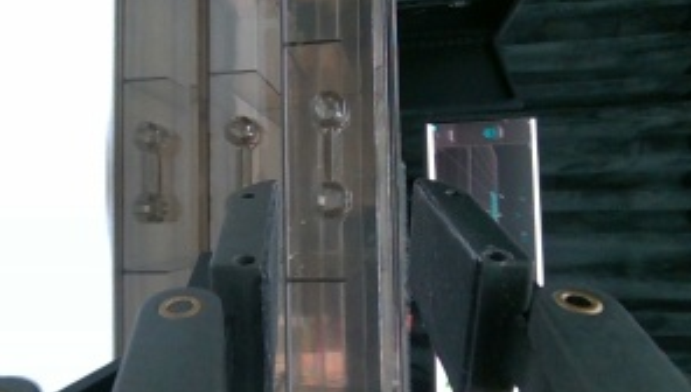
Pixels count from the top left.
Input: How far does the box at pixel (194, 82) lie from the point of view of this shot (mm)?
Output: The box at pixel (194, 82) appears at a camera distance of 179 mm.
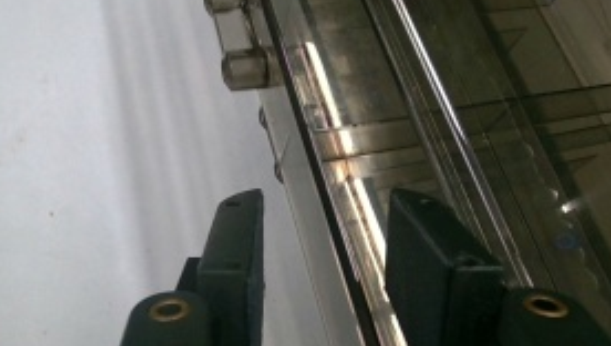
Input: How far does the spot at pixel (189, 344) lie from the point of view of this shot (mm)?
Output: The spot at pixel (189, 344) appears at a camera distance of 60 mm.
